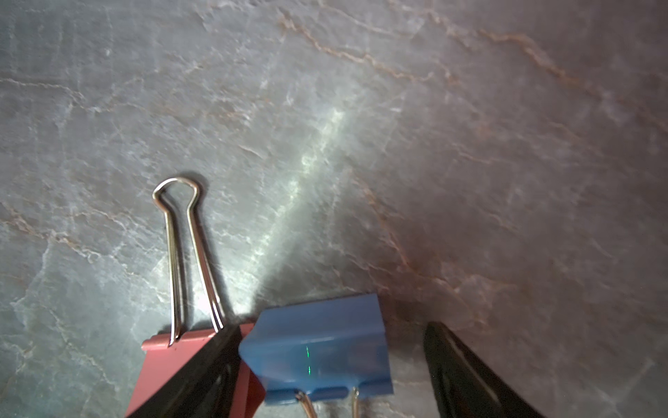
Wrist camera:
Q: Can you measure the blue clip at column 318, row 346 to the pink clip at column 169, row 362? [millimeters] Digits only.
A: 71
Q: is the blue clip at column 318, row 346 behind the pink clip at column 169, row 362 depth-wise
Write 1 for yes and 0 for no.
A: 0
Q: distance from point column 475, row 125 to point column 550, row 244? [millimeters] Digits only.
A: 54
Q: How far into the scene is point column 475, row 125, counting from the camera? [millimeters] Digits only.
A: 93
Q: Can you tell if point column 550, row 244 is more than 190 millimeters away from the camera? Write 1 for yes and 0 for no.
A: 0
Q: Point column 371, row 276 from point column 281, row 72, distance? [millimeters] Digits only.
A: 89
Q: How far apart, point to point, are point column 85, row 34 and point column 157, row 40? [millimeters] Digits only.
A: 36
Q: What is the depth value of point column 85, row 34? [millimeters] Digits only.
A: 106
